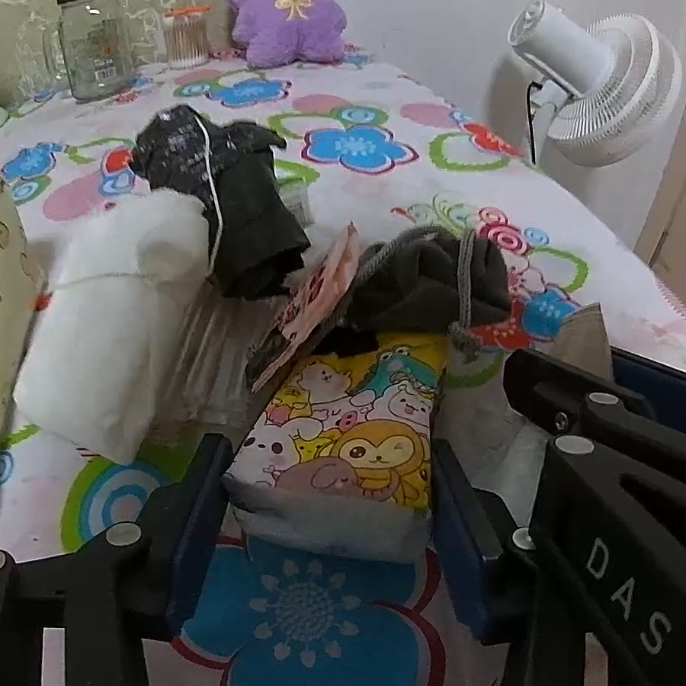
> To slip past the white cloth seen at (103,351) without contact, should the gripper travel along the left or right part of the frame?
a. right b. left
a. right
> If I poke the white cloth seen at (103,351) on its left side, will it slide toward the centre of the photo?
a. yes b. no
a. yes
